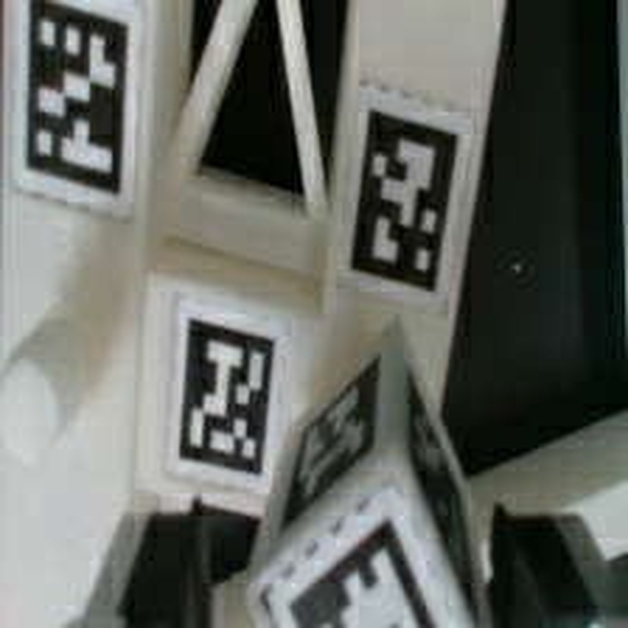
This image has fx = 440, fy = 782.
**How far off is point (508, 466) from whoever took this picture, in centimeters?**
20.9 centimeters.

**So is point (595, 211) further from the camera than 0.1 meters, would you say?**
Yes.

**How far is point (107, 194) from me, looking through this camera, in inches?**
3.8 inches.

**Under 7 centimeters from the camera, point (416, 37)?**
No.

